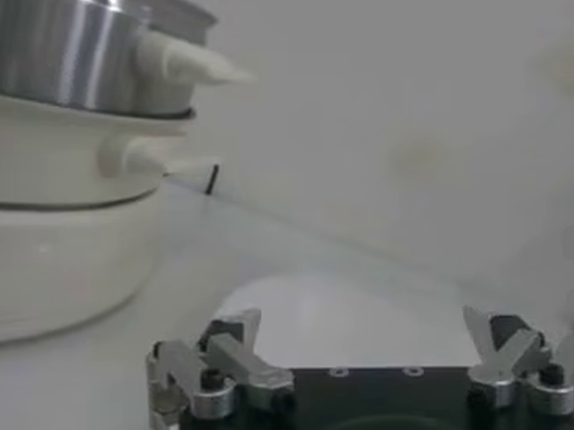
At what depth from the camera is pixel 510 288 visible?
0.70m

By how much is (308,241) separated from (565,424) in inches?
21.42

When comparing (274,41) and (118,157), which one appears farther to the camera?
(274,41)

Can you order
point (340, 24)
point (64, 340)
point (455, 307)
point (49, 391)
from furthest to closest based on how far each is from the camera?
point (340, 24) → point (455, 307) → point (64, 340) → point (49, 391)

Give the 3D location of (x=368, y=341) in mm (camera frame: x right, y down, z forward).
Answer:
(70, 108, 441)

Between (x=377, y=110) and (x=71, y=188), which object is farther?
(x=377, y=110)

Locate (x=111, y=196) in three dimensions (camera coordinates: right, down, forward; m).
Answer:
(-0.105, -0.012, 0.328)

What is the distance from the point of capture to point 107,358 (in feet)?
1.11

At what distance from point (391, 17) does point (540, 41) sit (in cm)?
19.4

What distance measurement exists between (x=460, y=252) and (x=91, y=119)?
546 mm

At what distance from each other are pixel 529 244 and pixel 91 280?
0.57 meters

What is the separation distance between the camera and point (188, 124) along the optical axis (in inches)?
14.42

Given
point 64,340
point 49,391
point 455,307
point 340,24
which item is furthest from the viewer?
point 340,24

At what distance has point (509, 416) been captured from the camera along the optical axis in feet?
0.46

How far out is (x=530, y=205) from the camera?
0.67 metres

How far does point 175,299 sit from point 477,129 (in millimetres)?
449

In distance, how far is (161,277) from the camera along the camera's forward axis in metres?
0.47

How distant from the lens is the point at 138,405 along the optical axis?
305 millimetres

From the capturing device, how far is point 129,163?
0.30 m

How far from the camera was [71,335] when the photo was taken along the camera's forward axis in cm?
35.2

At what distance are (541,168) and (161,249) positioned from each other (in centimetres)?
49.0

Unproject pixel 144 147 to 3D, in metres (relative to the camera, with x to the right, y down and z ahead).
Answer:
(-0.080, -0.039, 0.306)

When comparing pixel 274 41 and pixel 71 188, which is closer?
pixel 71 188
